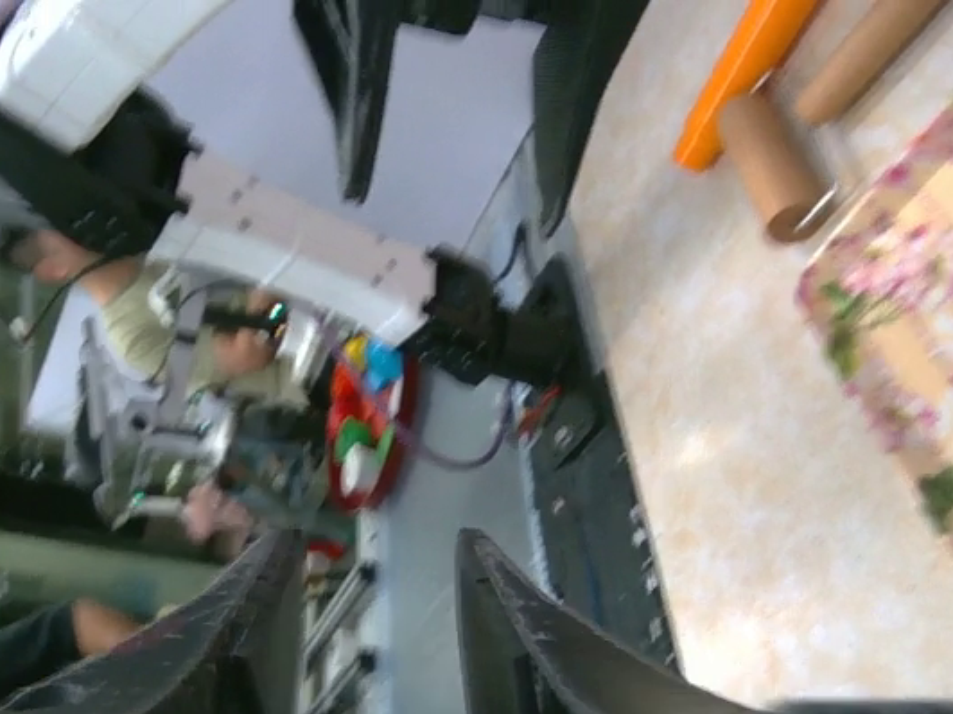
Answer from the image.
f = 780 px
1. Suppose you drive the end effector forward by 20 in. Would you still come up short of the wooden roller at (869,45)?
no
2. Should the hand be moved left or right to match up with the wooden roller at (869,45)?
Going by the photo, right.
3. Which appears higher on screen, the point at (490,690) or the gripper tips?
The gripper tips are higher in the picture.
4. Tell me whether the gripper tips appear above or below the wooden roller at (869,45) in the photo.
In the photo, the gripper tips are below the wooden roller at (869,45).
